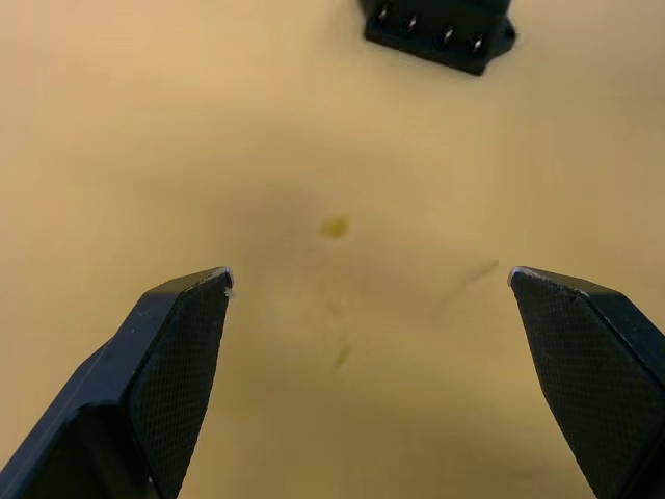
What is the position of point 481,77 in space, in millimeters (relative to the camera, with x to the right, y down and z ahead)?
(71, -81, 195)

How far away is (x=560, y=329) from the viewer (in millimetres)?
80

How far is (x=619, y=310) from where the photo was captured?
2.76 inches

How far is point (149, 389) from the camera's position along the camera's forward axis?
61 millimetres

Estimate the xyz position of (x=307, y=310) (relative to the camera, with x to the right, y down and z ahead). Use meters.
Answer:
(-0.009, 0.022, 0.146)

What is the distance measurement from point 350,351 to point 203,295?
0.230 ft

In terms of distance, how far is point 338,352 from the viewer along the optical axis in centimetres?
13.9

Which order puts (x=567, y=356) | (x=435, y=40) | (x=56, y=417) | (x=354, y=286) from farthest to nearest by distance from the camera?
1. (x=435, y=40)
2. (x=354, y=286)
3. (x=567, y=356)
4. (x=56, y=417)

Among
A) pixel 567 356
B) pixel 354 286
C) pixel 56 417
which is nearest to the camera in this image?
pixel 56 417

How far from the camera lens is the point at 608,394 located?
6.7 cm

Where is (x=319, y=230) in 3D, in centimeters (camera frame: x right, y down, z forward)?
(-0.5, -0.7, 16.0)

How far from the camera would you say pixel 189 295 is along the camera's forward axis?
0.251 ft

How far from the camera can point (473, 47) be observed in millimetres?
188

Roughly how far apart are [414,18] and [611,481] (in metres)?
0.188

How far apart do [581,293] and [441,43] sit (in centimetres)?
15.7

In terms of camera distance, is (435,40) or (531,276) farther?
(435,40)

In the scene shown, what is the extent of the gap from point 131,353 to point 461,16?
192 mm

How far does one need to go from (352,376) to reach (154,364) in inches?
3.30

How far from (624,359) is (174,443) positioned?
74 mm

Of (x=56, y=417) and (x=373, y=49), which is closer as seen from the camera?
(x=56, y=417)

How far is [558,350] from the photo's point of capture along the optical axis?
0.081m

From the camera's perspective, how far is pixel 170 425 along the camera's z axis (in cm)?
6.8

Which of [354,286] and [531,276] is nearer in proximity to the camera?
[531,276]
